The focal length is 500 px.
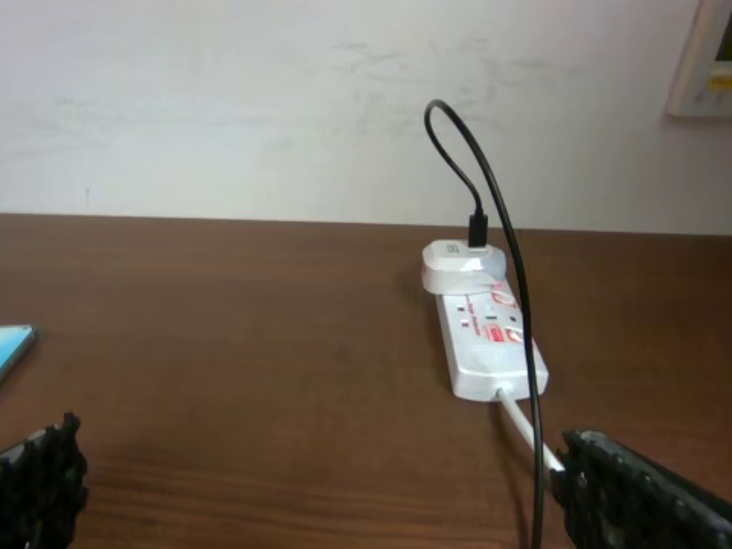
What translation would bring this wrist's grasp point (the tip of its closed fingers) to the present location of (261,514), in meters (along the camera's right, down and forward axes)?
(-0.049, 0.098, 0.174)

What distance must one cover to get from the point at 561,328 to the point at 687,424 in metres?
0.117

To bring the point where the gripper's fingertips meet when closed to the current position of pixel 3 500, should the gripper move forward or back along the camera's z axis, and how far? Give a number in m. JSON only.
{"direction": "back", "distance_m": 0.028}

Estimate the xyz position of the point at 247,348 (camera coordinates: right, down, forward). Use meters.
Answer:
(-0.097, 0.060, 0.396)

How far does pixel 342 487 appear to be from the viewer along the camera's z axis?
0.940 ft

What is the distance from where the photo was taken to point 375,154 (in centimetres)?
58.6

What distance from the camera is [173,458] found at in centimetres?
29.7

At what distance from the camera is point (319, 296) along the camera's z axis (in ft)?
1.542

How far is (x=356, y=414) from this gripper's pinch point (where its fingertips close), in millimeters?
252

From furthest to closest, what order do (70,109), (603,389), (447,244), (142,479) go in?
(70,109)
(447,244)
(603,389)
(142,479)

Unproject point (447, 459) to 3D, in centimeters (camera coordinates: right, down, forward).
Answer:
(4.9, 11.4, 30.9)

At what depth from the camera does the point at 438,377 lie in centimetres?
37.7

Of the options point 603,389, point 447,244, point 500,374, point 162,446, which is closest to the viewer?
point 162,446

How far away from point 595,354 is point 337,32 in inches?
15.80

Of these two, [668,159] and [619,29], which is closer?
[619,29]

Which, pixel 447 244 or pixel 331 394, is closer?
pixel 331 394

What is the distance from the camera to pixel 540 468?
0.289 m

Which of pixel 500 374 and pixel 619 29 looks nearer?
pixel 500 374

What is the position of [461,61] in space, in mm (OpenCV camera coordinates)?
(100, -227, 538)

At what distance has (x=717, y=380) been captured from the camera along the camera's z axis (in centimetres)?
38.9

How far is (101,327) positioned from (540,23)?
52.0 centimetres

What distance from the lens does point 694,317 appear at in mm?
465

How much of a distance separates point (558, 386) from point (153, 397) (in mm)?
294

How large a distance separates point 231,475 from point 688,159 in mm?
588

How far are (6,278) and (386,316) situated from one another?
0.393 m

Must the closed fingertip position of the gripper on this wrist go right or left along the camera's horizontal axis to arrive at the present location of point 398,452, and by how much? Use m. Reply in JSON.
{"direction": "right", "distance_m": 0.028}

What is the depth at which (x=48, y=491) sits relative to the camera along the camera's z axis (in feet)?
0.254
